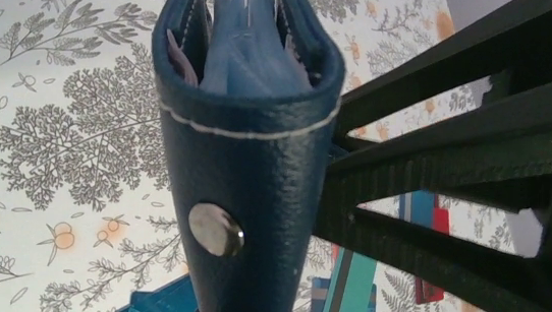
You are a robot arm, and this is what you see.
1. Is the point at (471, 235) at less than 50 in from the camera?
Yes
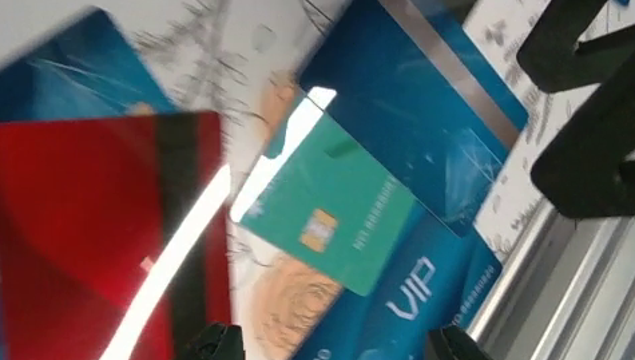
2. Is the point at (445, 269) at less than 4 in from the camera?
No
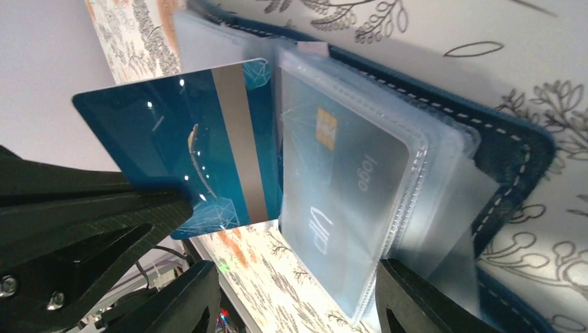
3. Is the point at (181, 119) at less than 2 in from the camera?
No
